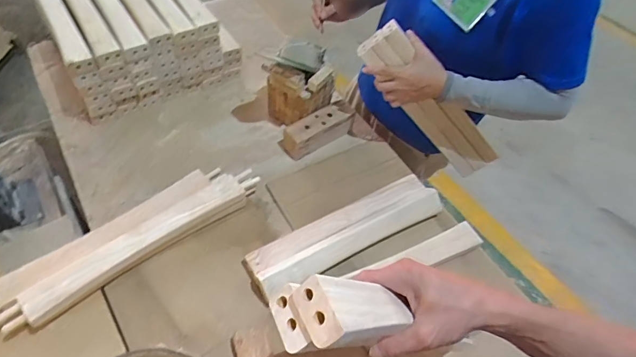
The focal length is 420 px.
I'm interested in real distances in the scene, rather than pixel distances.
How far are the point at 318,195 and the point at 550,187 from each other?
141.8cm

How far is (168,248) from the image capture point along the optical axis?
70.1cm

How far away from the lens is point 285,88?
0.794 m

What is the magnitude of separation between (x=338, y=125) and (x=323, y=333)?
1.929ft

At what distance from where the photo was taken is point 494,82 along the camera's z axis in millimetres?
726

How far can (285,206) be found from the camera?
779 millimetres

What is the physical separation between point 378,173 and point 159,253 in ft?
1.448

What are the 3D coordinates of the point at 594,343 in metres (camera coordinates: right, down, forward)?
(0.254, 0.152, 0.399)

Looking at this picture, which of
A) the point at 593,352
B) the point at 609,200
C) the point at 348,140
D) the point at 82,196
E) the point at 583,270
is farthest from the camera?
the point at 609,200

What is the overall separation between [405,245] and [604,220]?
4.766ft

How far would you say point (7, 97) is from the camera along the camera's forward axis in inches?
66.22

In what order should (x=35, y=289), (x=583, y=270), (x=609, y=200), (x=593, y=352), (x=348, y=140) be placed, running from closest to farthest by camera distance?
(x=593, y=352), (x=35, y=289), (x=348, y=140), (x=583, y=270), (x=609, y=200)

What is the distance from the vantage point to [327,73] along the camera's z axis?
756mm

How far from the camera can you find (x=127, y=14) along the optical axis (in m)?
0.800

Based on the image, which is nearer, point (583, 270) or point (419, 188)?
point (419, 188)

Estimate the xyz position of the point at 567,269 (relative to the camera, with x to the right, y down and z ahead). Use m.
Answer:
(0.941, 0.345, 1.627)

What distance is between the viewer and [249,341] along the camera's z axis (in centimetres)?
61.8

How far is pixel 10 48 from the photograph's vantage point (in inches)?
69.19

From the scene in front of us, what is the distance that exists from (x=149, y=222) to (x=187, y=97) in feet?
1.078

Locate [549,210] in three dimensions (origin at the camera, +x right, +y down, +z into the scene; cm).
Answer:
(94.5, 13.0, 175.6)

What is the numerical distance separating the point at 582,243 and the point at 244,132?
149.2 centimetres

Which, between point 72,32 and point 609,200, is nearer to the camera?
point 72,32

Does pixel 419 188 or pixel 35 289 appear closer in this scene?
pixel 35 289
